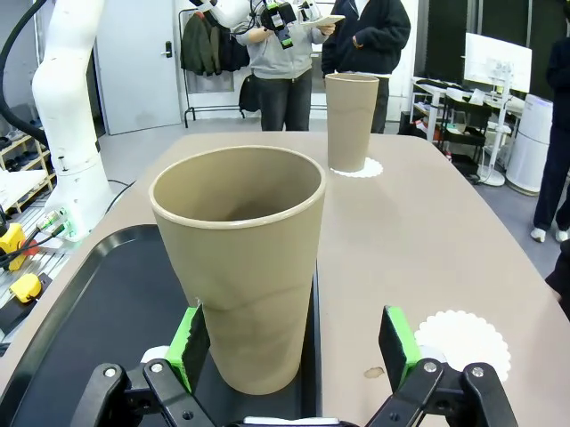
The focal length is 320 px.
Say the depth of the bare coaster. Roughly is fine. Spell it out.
twenty-five centimetres
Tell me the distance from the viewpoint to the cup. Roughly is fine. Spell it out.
thirteen centimetres
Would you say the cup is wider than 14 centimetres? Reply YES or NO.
NO
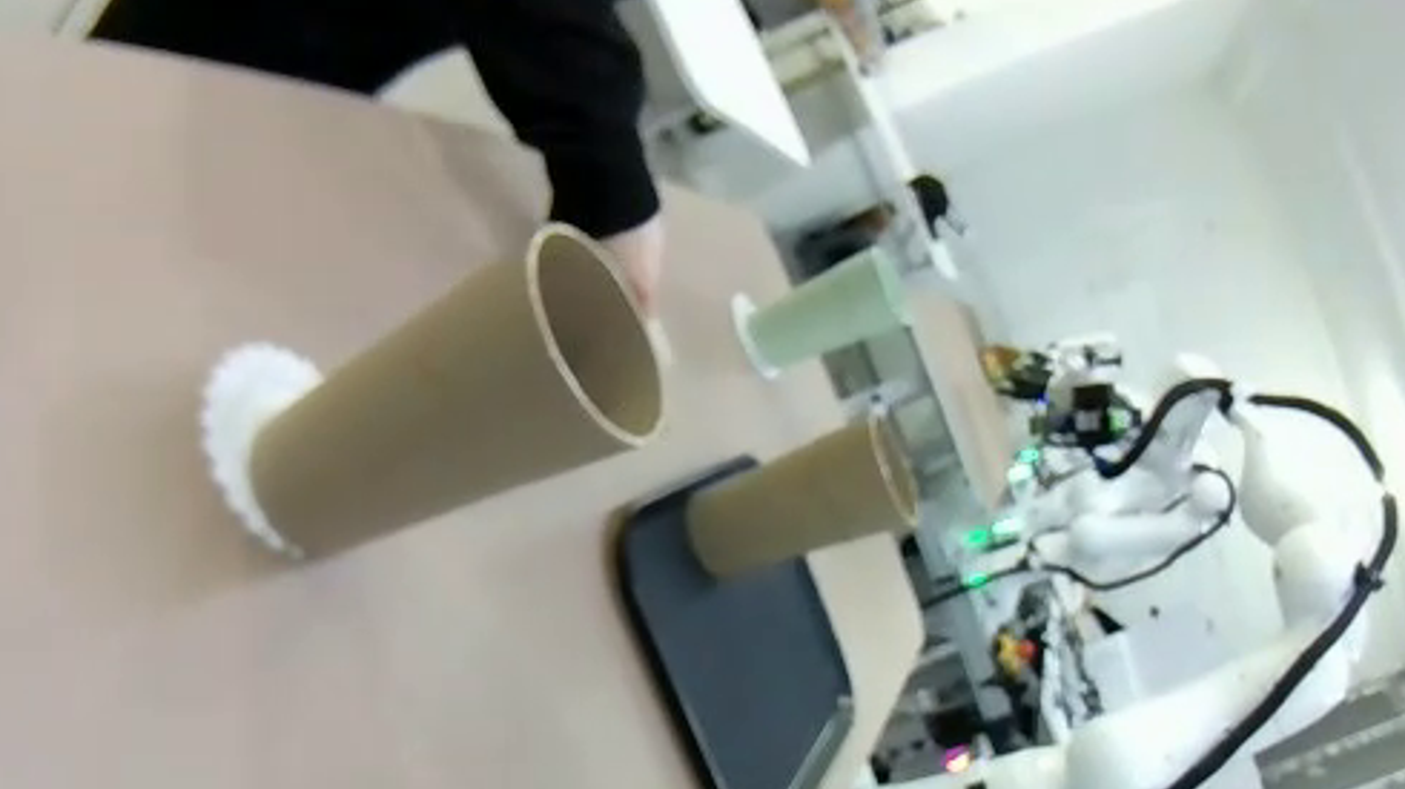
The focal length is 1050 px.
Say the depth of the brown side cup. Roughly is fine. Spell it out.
thirty-six centimetres
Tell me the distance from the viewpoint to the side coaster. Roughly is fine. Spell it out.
forty centimetres
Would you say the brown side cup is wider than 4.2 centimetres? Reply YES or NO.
YES
